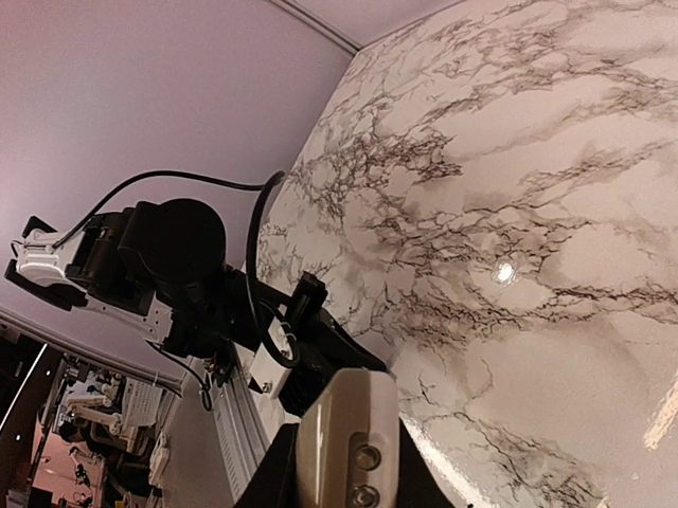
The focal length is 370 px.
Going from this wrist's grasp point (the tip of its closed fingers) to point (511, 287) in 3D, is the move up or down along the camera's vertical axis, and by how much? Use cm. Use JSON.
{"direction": "up", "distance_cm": 2.6}

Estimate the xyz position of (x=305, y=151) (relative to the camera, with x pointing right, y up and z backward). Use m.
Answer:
(-0.055, 0.221, -0.788)

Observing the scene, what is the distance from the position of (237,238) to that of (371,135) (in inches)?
17.97

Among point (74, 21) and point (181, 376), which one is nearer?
point (74, 21)

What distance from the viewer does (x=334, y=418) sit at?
6.6 cm

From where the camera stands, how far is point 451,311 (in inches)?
10.97

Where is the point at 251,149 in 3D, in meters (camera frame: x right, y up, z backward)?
(-0.188, 0.242, -0.835)

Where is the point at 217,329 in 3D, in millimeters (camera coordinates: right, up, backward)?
(-92, -64, -284)

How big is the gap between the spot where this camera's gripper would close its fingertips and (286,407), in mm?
128

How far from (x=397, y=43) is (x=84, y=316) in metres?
0.943

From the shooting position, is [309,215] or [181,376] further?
[181,376]

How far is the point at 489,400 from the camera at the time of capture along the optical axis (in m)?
0.215

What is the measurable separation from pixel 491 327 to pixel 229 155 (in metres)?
0.732

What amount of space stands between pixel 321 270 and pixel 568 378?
1.167 ft

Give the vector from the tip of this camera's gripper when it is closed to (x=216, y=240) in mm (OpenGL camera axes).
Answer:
(-75, 58, -131)

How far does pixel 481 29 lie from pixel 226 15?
631 millimetres

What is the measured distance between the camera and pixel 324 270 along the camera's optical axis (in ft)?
1.592

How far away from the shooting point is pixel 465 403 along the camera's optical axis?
0.753 feet

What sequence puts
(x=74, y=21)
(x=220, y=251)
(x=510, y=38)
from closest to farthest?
(x=220, y=251) → (x=510, y=38) → (x=74, y=21)

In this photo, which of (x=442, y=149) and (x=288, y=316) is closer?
(x=288, y=316)

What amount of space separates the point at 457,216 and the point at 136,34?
0.812 m

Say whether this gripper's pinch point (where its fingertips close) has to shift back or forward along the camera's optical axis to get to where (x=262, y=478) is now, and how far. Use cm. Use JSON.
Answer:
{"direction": "back", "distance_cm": 3.0}

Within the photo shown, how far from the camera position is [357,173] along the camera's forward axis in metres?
0.526

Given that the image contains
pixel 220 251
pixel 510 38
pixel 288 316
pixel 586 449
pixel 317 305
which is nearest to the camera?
pixel 586 449

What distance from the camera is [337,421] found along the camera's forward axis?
0.214 feet

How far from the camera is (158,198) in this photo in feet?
2.525

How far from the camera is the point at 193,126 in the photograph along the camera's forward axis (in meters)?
0.769
